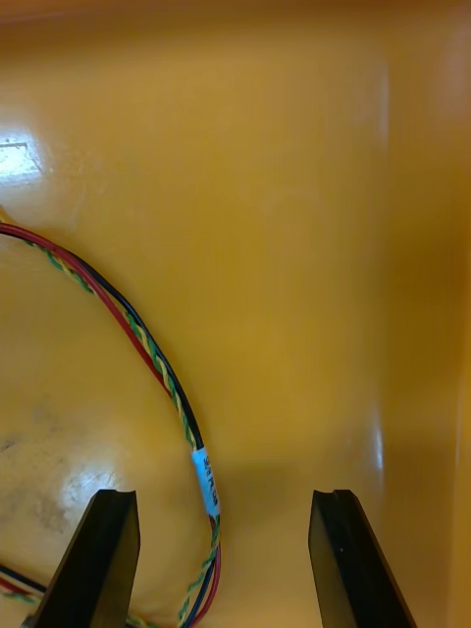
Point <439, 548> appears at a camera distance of thirteen centimetres.
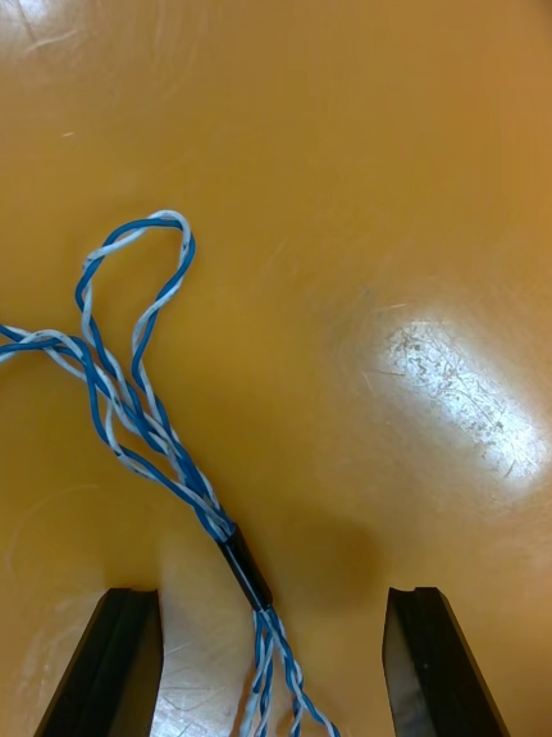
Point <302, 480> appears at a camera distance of ten centimetres.
